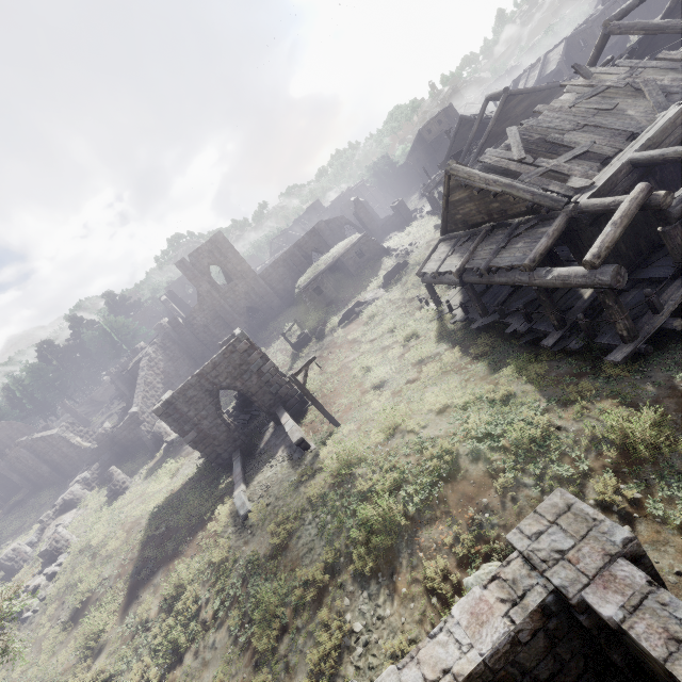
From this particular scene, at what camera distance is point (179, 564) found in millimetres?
13406

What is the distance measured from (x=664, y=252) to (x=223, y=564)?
18255 millimetres

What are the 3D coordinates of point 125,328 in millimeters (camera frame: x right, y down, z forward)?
(-27765, -1577, 43875)

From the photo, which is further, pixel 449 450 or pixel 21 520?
pixel 21 520

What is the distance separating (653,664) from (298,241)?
3949 centimetres

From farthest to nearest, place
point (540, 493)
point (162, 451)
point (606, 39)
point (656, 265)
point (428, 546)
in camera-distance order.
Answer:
point (162, 451) → point (606, 39) → point (656, 265) → point (428, 546) → point (540, 493)

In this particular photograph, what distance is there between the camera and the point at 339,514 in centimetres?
1055

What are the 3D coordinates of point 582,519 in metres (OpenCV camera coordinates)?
(3.76, 2.78, 5.31)

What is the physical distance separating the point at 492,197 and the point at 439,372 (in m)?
7.36

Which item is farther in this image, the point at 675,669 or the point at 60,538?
the point at 60,538

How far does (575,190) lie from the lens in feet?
38.0

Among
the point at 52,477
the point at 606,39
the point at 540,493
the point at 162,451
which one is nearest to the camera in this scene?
the point at 540,493

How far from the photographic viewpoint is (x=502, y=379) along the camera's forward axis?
11.5 metres

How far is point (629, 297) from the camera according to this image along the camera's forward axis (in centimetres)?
1091

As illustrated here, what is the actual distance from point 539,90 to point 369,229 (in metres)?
21.0

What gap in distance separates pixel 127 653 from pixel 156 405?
32.3 ft

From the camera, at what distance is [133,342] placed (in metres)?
44.2

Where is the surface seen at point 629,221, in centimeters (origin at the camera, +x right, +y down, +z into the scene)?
(762, -317, 902)

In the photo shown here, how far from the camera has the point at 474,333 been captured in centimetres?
1605

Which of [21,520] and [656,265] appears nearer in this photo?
[656,265]

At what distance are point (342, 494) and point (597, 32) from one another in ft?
160

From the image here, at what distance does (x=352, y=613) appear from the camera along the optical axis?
27.8 feet

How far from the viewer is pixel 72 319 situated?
72188 millimetres
